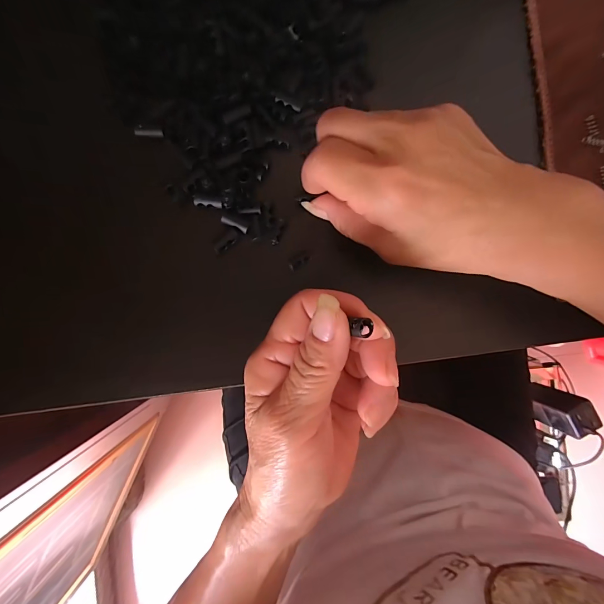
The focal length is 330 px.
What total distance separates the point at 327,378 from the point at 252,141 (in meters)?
0.15

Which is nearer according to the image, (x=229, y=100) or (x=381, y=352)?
(x=381, y=352)

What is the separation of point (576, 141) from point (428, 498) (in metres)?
0.28

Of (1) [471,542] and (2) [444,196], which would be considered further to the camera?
(1) [471,542]

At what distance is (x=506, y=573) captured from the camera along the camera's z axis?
19.0 cm

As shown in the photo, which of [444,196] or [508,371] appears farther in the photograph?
[508,371]

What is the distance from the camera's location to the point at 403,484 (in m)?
0.28

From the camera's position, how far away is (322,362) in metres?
0.14

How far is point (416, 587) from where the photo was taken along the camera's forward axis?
192 mm

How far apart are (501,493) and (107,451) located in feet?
1.92

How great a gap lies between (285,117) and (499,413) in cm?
47.7

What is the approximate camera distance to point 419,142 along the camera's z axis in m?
0.15

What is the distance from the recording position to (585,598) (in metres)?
0.17

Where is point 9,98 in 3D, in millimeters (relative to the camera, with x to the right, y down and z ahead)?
(-240, -167, 270)

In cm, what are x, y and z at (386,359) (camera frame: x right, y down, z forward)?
(4.0, 2.7, 15.6)

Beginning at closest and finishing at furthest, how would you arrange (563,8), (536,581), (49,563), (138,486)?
(536,581) → (563,8) → (49,563) → (138,486)

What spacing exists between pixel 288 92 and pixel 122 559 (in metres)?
1.25

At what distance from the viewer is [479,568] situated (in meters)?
0.20

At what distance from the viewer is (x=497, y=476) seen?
29.2 centimetres

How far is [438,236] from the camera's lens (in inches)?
6.19

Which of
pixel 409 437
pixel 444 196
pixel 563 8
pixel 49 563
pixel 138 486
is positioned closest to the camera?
pixel 444 196

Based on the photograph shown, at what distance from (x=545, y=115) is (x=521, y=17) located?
72 millimetres

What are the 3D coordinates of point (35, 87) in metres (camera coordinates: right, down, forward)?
(-0.231, -0.186, 0.285)
